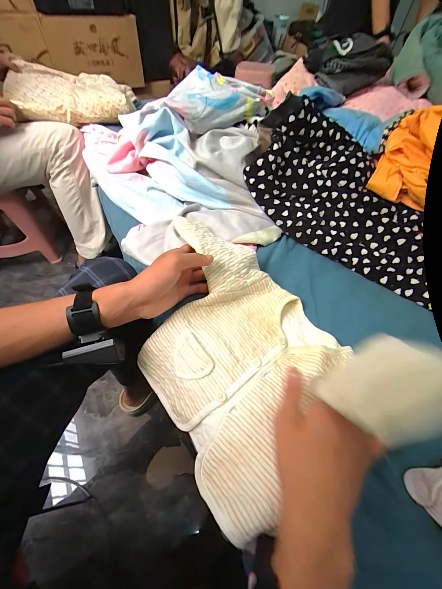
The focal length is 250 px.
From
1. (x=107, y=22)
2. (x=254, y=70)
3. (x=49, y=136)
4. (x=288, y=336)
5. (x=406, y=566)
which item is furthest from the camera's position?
(x=254, y=70)

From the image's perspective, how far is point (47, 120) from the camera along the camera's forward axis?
733 millimetres

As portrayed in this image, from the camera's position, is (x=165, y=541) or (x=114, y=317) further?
(x=165, y=541)

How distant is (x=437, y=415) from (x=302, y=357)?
186 millimetres

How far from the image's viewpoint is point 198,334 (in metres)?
0.350

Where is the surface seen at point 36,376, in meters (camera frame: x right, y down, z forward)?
(-0.244, 0.108, 0.326)

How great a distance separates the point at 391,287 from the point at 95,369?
528 millimetres

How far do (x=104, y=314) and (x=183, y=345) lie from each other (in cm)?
11.0

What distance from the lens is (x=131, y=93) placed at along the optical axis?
35.03 inches

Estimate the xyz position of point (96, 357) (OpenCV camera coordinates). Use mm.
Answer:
(-159, 81, 314)

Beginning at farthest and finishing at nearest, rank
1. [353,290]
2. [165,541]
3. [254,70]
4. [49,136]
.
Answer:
[254,70] → [49,136] → [165,541] → [353,290]

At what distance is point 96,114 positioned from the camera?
0.764m

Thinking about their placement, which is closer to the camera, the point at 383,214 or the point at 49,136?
the point at 383,214

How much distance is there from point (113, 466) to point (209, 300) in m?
0.606

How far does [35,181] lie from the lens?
80.4 cm

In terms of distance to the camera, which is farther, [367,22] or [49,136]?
[367,22]

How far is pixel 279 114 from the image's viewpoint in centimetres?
50.2

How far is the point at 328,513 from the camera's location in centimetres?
18.9

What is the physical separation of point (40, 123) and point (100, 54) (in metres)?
1.077

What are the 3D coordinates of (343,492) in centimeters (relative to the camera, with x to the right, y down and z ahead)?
(9.9, 15.9, 19.8)

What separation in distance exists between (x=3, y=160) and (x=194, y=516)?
109.6 cm

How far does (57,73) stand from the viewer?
89.0cm

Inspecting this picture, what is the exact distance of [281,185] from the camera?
1.629 feet
